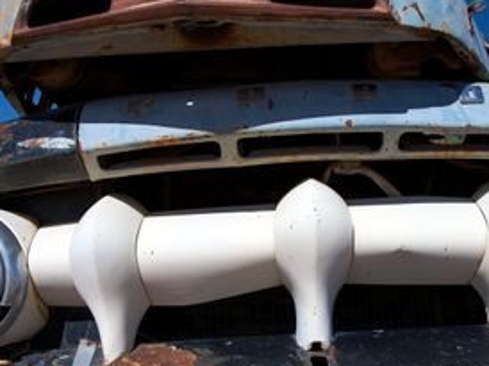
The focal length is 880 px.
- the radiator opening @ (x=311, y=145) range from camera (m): 1.30
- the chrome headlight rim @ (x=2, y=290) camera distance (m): 1.31
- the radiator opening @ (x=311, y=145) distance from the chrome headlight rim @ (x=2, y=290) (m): 0.51
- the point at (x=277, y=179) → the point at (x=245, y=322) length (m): 0.24
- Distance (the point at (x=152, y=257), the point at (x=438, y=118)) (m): 0.46
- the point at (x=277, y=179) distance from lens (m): 1.45
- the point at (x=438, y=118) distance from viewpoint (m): 1.27
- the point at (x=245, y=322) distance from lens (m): 1.43
